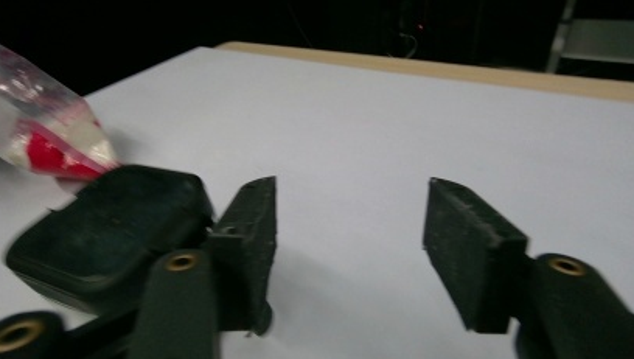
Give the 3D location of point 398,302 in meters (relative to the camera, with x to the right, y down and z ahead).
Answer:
(0.048, 0.072, 0.198)

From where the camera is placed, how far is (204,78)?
21.07 inches

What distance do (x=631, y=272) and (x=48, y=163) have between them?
1.471 feet

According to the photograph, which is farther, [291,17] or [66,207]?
[291,17]

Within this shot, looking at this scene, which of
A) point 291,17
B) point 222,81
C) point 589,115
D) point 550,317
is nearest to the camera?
point 550,317

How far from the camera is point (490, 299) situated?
7.2cm

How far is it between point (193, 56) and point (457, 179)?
1.830ft

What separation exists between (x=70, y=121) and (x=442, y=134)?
0.355m

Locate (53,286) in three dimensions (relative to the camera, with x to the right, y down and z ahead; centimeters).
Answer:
(-10.7, 4.4, 13.7)

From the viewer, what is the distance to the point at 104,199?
169 mm

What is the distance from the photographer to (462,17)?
1554mm

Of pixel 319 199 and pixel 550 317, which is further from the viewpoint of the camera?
pixel 319 199

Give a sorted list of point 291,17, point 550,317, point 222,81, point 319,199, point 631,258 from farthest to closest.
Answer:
point 291,17 > point 222,81 > point 319,199 > point 631,258 > point 550,317

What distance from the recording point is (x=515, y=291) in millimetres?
71

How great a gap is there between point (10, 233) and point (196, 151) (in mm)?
175

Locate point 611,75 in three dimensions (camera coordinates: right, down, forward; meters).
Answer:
(1.314, -0.465, 1.488)

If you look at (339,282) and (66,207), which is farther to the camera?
(339,282)

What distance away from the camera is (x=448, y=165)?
28.4 cm

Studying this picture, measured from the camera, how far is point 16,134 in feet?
0.974

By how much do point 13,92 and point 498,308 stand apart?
39.1cm

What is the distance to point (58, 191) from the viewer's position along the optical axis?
33.9cm

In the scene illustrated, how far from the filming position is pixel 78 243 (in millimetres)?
147

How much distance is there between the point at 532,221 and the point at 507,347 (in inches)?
3.71
